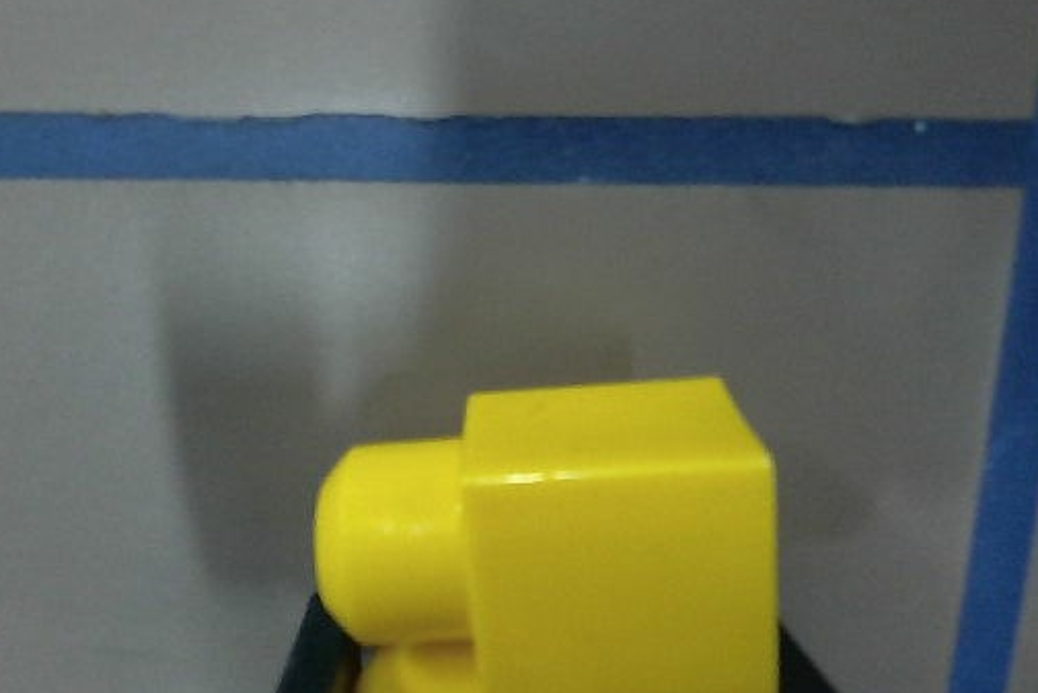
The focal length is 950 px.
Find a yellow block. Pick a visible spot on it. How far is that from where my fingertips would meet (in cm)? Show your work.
Where the fingertips would meet: at (545, 629), depth ≈ 16.0 cm
Yellow block: at (586, 541), depth ≈ 11.9 cm
Forward = object depth − fingertip depth = 11.9 − 16.0 = -4.1 cm
Right of the fingertips ≈ 0.2 cm
Down from the fingertips ≈ -2.6 cm
Straight-line distance = √(forward² + right² + down²) = √((-4.1)² + 0.2² + (-2.6)²) = 4.9 cm
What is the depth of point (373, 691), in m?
0.13
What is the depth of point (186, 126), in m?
0.16
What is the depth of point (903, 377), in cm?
16.1
